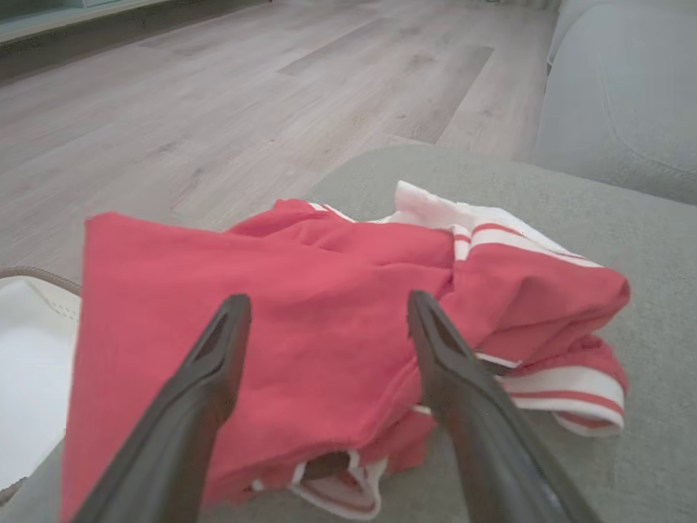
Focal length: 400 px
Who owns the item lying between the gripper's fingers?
Can't tell from the photo.
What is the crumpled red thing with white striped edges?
A piece of clothing
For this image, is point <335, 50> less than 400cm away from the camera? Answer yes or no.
Yes
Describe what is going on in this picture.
A crumpled red garment with white striped trim lies on a grey padded surface, with two dark gripper fingers reaching in over it. Part of a white object with a brown rim shows at the left edge. Behind them is a wood-plank floor, and another grey upholstered piece is at the upper right.
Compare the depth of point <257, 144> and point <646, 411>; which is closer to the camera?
point <646, 411>
